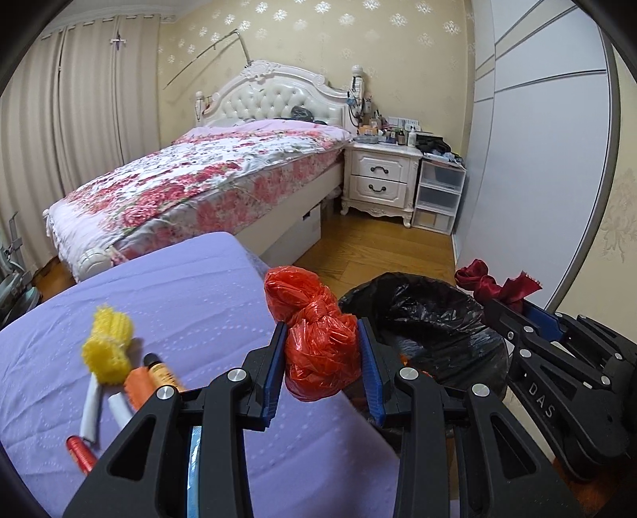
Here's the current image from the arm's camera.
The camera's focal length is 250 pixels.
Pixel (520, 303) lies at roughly 0.131 m from the camera.
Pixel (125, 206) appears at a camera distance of 0.481 m.
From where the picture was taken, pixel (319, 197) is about 1.447 m away.
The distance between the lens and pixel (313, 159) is 1.209 m.
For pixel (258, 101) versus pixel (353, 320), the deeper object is pixel (258, 101).
